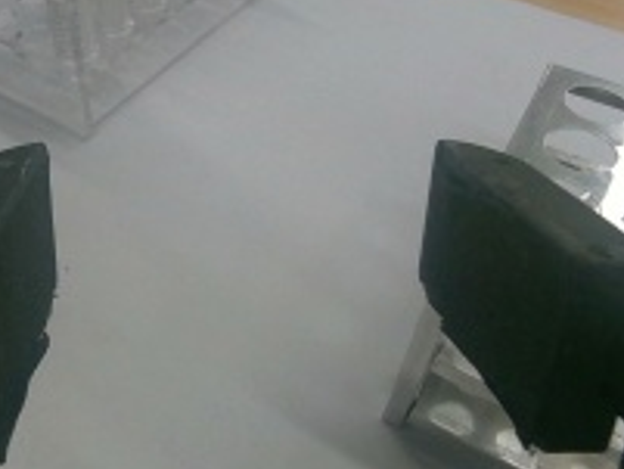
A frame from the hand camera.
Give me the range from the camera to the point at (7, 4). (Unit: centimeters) 29.9 cm
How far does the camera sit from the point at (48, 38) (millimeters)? 266 mm
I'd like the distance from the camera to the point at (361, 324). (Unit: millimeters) 241 mm
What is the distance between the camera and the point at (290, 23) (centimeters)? 36.2 cm
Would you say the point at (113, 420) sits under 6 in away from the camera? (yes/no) no
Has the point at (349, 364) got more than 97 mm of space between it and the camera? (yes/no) yes
